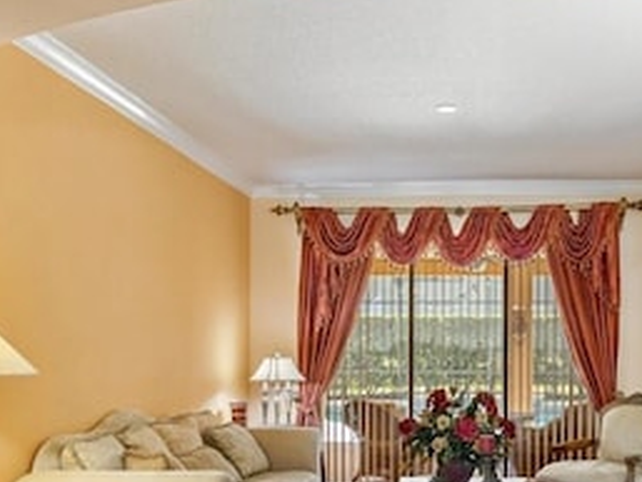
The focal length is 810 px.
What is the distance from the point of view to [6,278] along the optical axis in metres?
4.09

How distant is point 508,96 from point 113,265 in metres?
2.59

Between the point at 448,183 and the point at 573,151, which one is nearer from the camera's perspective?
the point at 573,151

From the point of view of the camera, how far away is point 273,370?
23.0 feet

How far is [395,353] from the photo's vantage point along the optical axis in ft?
25.4

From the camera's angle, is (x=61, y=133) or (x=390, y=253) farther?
(x=390, y=253)

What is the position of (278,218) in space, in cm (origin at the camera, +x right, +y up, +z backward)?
(-37, 18, -776)

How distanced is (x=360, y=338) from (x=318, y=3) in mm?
4500

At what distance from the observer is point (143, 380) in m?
5.37

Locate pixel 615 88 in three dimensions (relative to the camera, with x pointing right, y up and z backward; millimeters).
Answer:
(1727, 884, -4686)

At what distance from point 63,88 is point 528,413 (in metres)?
4.95

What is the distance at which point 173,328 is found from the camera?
591 centimetres

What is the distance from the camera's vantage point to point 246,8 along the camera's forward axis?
3.87 meters

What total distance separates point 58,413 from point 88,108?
1.73 metres

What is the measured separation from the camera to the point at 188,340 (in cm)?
617

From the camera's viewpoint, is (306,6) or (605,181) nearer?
(306,6)

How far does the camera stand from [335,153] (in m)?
6.51

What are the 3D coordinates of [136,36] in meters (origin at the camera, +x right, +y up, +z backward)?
(-0.87, 0.97, -4.28)

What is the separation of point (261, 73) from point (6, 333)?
6.28 feet

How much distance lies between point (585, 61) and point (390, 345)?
4062 mm

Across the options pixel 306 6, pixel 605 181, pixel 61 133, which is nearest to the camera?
pixel 306 6

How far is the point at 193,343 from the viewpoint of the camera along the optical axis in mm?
6262

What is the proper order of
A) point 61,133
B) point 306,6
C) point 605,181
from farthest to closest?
point 605,181 > point 61,133 > point 306,6
